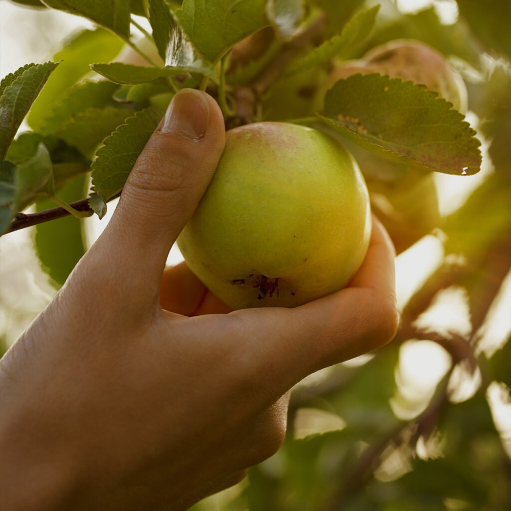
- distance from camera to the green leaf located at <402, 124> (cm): 26.2
